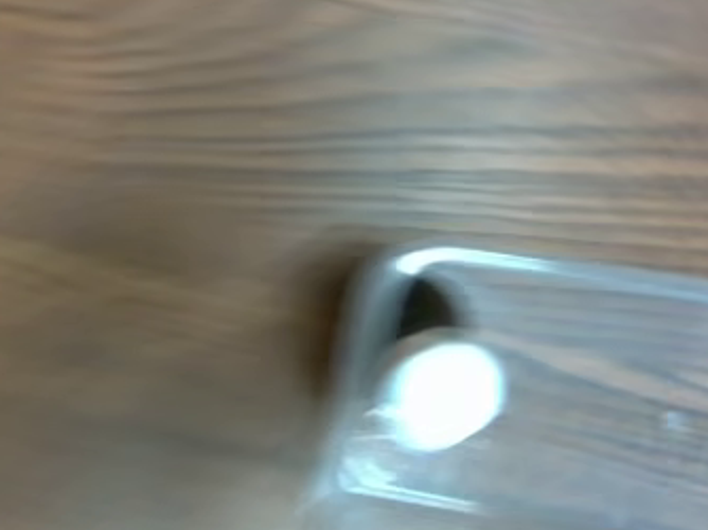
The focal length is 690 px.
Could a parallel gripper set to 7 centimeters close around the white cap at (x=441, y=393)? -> yes
